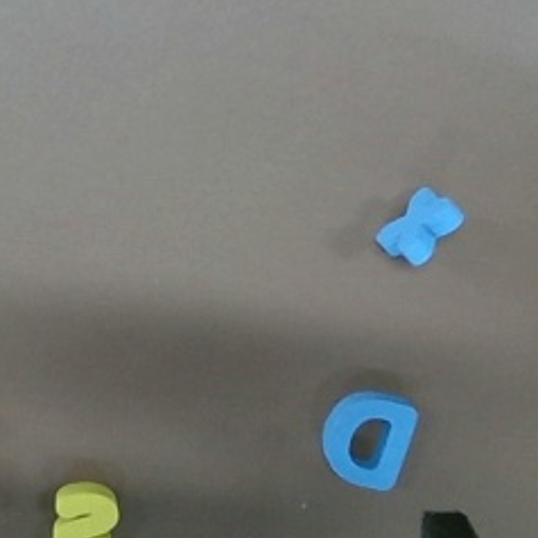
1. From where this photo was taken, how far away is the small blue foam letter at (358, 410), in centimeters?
29.1
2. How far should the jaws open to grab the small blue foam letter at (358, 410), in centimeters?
3.0
